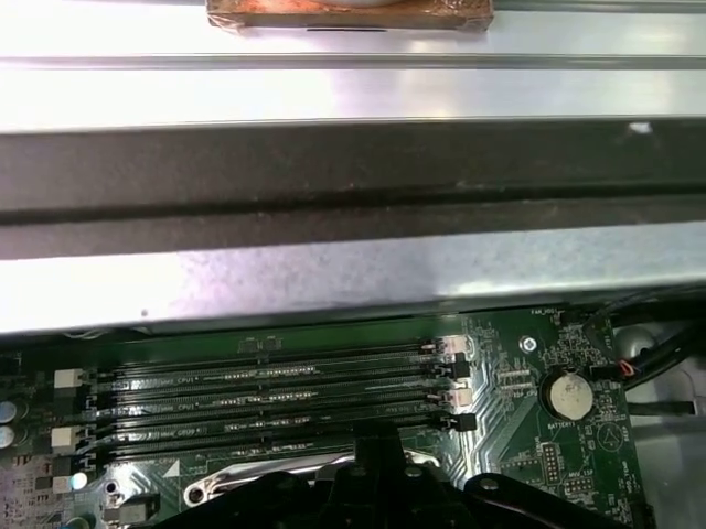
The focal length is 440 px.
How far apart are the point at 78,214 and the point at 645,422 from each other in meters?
0.257

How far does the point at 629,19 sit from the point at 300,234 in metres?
0.318

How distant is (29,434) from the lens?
0.168 m

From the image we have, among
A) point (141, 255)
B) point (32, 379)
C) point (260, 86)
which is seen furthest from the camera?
point (260, 86)

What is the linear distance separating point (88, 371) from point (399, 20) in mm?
229

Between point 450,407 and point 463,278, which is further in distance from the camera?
point 450,407

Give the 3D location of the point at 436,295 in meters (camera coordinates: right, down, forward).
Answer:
(0.008, 0.003, 0.043)

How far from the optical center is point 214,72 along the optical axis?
230 millimetres

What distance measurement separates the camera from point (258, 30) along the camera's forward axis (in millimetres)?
236

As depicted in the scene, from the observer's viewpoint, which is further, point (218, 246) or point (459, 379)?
point (459, 379)

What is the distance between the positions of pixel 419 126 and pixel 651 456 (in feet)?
0.786

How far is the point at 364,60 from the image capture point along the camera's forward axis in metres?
0.242

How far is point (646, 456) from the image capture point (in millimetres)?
209

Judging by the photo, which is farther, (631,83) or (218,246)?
(631,83)

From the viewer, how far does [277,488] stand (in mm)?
99

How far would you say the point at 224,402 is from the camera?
17.7cm

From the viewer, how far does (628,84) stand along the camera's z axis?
0.844 feet

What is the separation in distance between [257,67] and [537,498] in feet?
0.751

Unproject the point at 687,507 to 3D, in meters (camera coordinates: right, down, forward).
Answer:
(0.159, 0.113, 0.205)

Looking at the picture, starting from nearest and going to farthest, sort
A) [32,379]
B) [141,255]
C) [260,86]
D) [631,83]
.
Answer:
[141,255]
[32,379]
[260,86]
[631,83]

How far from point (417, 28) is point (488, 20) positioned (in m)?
0.040

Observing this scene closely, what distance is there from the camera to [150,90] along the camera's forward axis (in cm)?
22.4

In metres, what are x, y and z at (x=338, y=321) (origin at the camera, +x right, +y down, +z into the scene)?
(-0.005, 0.022, 0.188)
